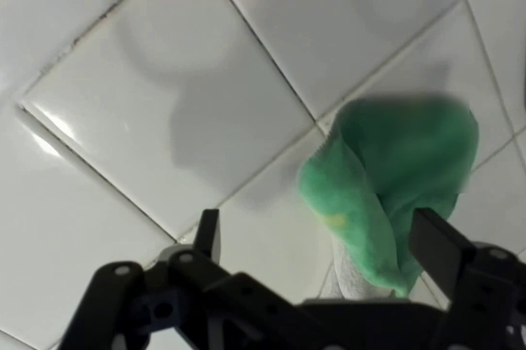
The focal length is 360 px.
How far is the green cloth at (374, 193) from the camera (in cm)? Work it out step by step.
True size ≈ 13.4 cm
Edges: (335, 269), (426, 93)
Size in pixels = √((426 - 335)² + (269 - 93)²) = 198 px
Distance = focal length × true size / size in pixels = 360 × 13.4 / 198 = 24.4 cm
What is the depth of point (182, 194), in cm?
20.8
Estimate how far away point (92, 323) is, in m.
0.087
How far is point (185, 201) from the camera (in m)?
0.210
